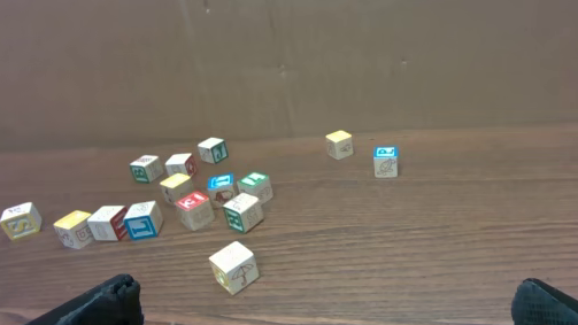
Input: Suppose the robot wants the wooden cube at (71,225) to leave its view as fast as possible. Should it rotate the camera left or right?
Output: right
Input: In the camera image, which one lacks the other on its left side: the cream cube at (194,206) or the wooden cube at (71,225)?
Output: the wooden cube
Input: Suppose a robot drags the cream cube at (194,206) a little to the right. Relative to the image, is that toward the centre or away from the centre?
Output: toward the centre
